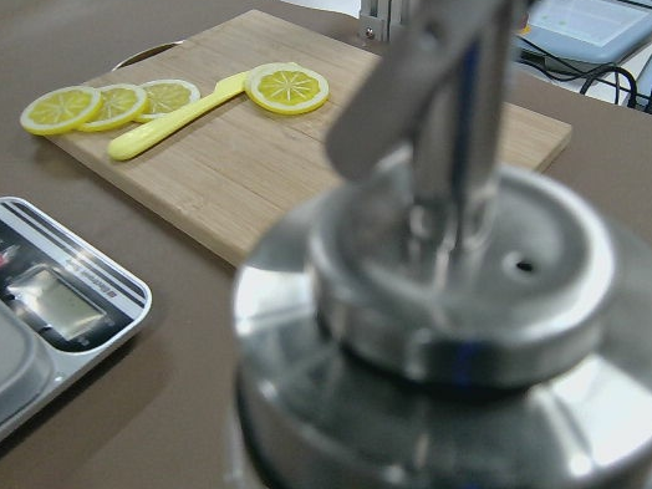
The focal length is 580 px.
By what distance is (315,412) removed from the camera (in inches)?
4.19

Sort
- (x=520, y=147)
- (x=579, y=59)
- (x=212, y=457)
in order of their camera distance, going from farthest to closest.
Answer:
1. (x=579, y=59)
2. (x=520, y=147)
3. (x=212, y=457)

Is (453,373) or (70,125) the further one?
(70,125)

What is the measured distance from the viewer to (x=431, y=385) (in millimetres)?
105

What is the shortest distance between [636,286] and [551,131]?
0.300 m

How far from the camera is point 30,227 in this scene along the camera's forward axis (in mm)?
333

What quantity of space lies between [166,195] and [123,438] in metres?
0.150

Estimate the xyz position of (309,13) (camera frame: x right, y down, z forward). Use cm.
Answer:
(-1.7, -23.5, 58.0)

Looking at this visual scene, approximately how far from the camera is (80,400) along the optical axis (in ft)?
0.910

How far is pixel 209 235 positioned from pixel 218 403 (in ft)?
0.337

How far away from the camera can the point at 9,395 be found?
0.799ft

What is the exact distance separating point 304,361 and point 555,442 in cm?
4.8

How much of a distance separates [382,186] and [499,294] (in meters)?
0.039

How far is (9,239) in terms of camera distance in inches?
12.88

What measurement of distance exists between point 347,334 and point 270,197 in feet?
0.826

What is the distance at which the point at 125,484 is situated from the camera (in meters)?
0.248

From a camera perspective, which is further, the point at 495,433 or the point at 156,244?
the point at 156,244

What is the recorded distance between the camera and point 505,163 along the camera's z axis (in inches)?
14.64

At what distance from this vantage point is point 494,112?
100 millimetres

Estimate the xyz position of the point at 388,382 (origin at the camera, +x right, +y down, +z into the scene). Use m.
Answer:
(0.012, 0.026, 0.109)

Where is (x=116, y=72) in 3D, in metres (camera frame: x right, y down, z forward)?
(-0.170, -0.140, 0.472)

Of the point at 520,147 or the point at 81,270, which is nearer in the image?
the point at 81,270

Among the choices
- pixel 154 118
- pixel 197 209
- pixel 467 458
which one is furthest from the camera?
pixel 154 118
